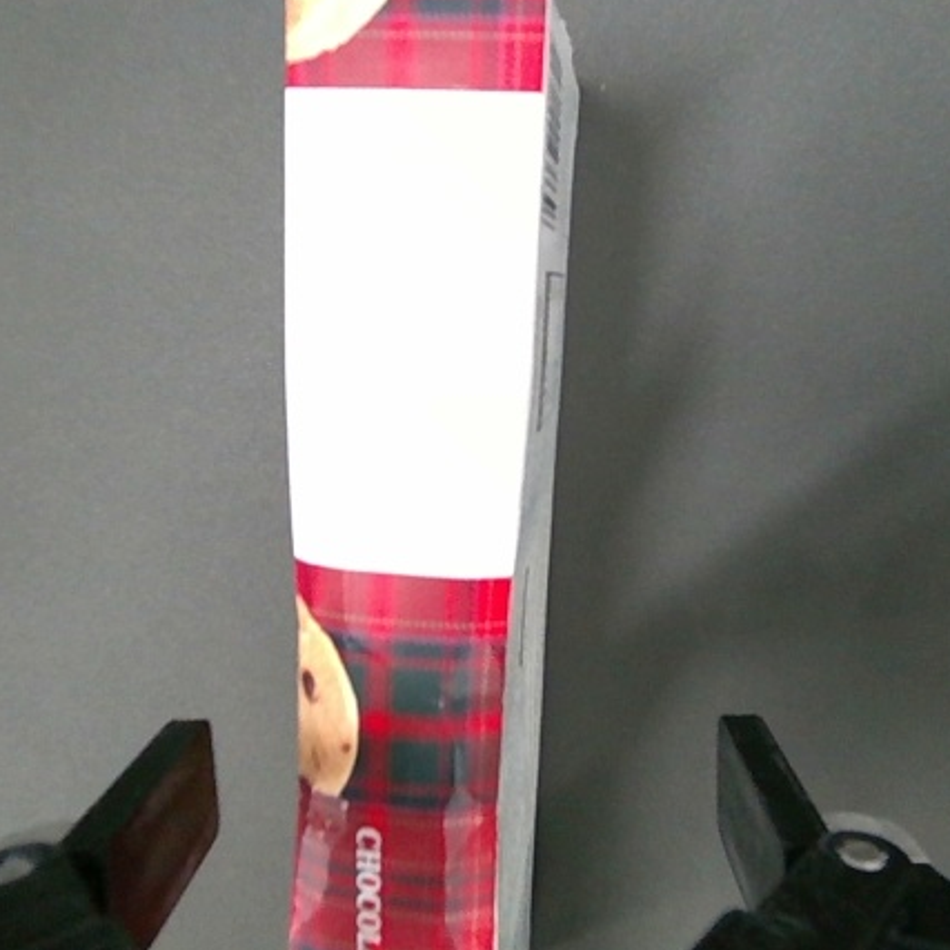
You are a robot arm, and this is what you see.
Work out how far left or right the box at [408, 343] is from the claw.
0.6 centimeters left
The box at [408, 343]: how far above or below the gripper axis, as the wrist camera sees it?
7.2 centimeters up
I'd like the distance from the camera to the box at [408, 343].
13.3 centimeters
